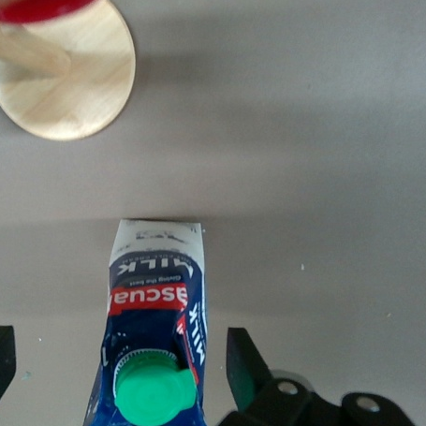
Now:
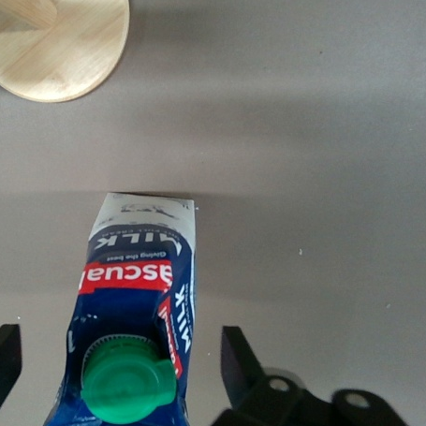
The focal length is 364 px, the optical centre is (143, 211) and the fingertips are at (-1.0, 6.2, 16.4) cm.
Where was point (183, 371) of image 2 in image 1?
[199, 381]
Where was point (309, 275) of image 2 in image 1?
[311, 288]
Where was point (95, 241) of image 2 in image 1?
[117, 267]
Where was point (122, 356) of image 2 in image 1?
[149, 368]
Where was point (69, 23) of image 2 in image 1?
[82, 71]
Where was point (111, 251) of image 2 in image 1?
[132, 276]
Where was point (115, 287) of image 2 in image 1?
[139, 309]
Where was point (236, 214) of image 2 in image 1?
[240, 234]
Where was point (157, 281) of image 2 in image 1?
[175, 301]
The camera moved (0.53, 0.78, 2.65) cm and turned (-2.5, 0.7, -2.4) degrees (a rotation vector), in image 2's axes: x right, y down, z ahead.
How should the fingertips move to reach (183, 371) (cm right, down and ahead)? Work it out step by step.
Same point in image 1: (199, 381)
Lens distortion: small
Corrected for the turn = (199, 381) rotated by (2.5, -0.7, 2.4) degrees = (187, 364)
Parallax in y = 364 - 371 = -7 px, too small to triangulate
Estimated depth ≈ 17.0 cm
Right of the camera = (x - centre x) · depth / focal length = (183 - 143) · 17.0 / 364 = 1.9 cm
Down from the camera = (y - centre y) · depth / focal length = (371 - 211) · 17.0 / 364 = 7.5 cm
Offset = (right, down, depth) - fingertips = (1.9, 7.5, 17.0) - (-1.0, 6.2, 16.4) = (2.9, 1.3, 0.6) cm
Would the fingertips close on that exact spot? maybe
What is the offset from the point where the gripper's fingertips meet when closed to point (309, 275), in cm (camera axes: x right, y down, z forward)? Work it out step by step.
Same point in image 1: (311, 288)
Lens distortion: small
Corrected for the turn = (311, 288) rotated by (2.5, -0.7, 2.4) degrees = (301, 278)
Parallax in x = 301 - 309 = -8 px, too small to triangulate
Estimated depth ≈ 32.7 cm
Right of the camera = (x - centre x) · depth / focal length = (309 - 143) · 32.7 / 364 = 14.9 cm
Down from the camera = (y - centre y) · depth / focal length = (275 - 211) · 32.7 / 364 = 5.7 cm
Offset = (right, down, depth) - fingertips = (14.9, 5.7, 32.7) - (-1.0, 6.2, 16.4) = (15.9, -0.5, 16.3) cm
Would the fingertips close on that exact spot? no
